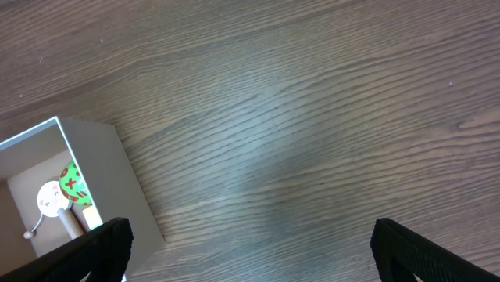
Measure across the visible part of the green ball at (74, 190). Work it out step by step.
Actual span ≈ 4.8 cm
Edge pixels: (64, 168), (81, 204)
Apparent span = √((81 − 64)² + (204 − 168)²) = 40 px
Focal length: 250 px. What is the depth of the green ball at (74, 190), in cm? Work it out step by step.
Depth = focal length × actual span ÷ apparent span = 250 × 4.8 ÷ 40 = 30.0 cm
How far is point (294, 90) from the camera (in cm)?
35.1
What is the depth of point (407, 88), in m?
0.340
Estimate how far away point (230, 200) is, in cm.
35.1
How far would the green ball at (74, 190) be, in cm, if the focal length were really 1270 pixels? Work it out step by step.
Depth = focal length × actual span ÷ apparent span = 1270 × 4.8 ÷ 40 = 152.4 cm
